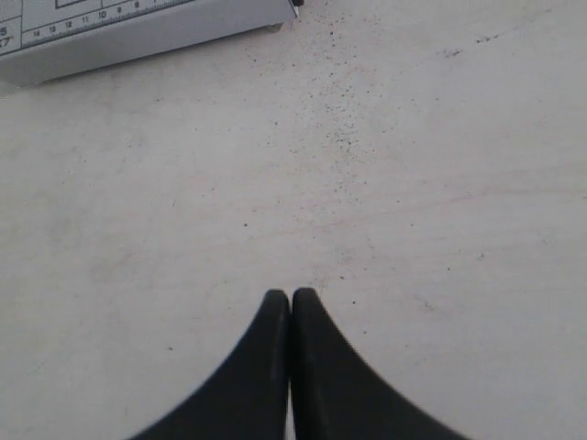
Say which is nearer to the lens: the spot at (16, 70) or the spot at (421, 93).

The spot at (421, 93).

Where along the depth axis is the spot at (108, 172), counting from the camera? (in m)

0.258 meters.

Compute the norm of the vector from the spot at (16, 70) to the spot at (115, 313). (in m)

0.147 meters.

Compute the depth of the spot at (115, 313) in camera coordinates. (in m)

0.243 meters.

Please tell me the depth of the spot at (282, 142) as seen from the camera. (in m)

0.232 meters.

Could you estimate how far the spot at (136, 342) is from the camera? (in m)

0.237 meters.

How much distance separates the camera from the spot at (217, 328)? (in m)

0.226 meters.

